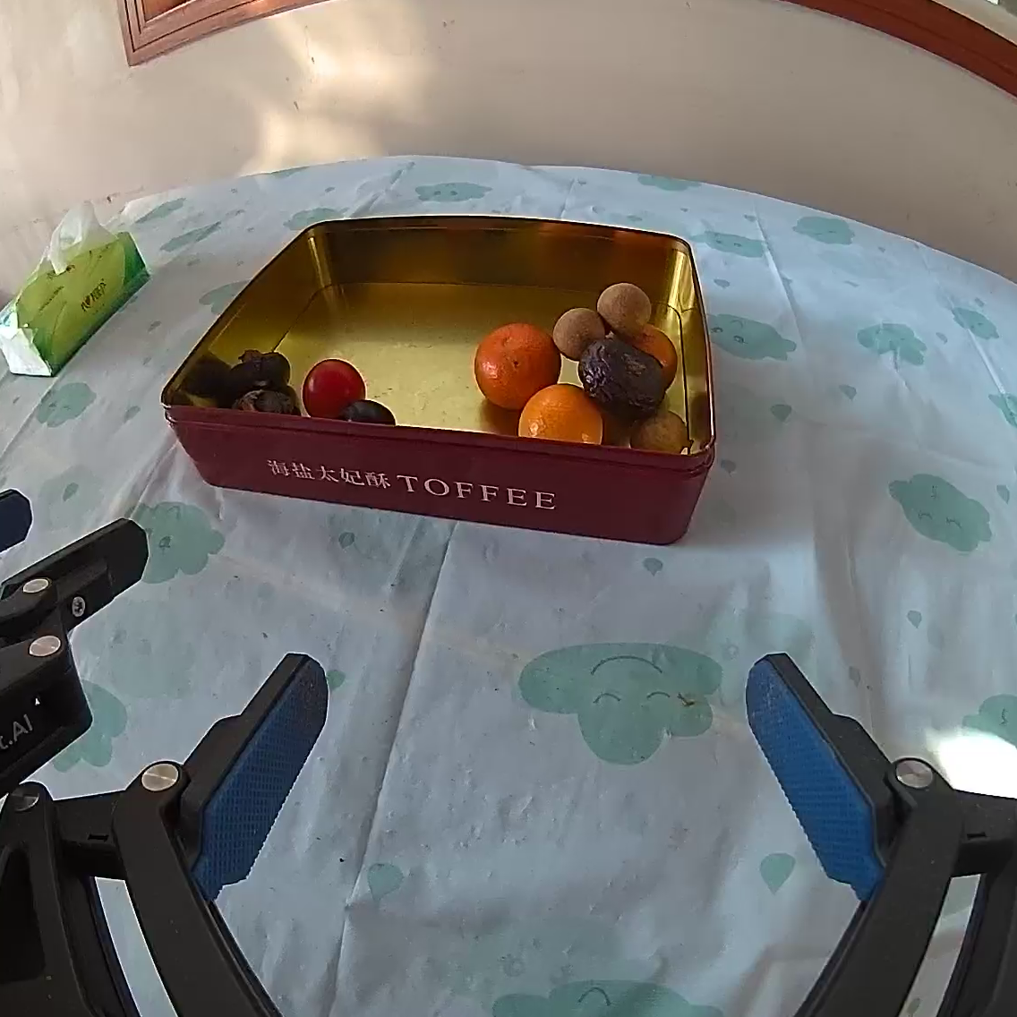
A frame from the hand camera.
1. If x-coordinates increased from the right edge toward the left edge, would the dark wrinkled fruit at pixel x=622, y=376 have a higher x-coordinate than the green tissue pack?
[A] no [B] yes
A
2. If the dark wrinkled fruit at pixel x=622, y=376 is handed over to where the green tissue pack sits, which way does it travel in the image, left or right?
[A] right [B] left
B
